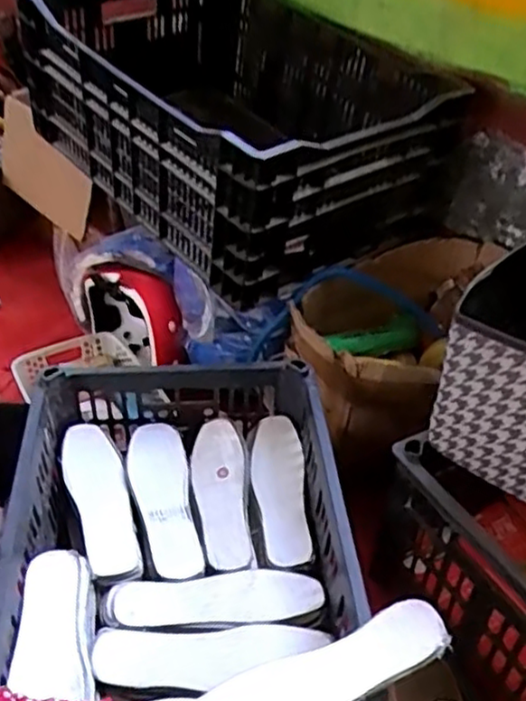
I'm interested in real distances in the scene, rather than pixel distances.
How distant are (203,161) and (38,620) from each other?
0.599 metres

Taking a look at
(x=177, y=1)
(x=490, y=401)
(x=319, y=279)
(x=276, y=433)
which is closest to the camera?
(x=490, y=401)

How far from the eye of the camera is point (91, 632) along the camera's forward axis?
70.4cm

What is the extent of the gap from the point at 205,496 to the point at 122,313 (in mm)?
542

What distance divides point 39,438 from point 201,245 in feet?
1.300

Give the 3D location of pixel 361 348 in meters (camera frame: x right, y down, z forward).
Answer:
(0.147, -0.001, 1.067)

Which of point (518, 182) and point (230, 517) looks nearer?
point (230, 517)

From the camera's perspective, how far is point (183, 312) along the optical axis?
1.121 m

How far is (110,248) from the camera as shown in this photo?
122.9cm

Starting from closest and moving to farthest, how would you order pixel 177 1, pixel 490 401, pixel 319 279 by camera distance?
pixel 490 401 < pixel 319 279 < pixel 177 1

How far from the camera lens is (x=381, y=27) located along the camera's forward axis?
123.2 centimetres

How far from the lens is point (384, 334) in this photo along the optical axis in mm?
1085

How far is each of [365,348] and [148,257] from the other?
41.0 cm

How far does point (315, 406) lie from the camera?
0.859 metres

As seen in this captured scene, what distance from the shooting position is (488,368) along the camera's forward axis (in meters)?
0.691

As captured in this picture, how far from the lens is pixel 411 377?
92.3cm

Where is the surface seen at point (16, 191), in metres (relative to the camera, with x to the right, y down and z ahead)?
(-0.553, -0.351, 1.616)

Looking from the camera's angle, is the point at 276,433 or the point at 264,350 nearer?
the point at 276,433

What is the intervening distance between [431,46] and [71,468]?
0.795 metres

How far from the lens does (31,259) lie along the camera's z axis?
5.361 ft

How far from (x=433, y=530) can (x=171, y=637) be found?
325 mm

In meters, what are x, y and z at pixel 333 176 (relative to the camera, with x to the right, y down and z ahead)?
(0.090, -0.220, 0.941)

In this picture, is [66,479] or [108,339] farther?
[108,339]
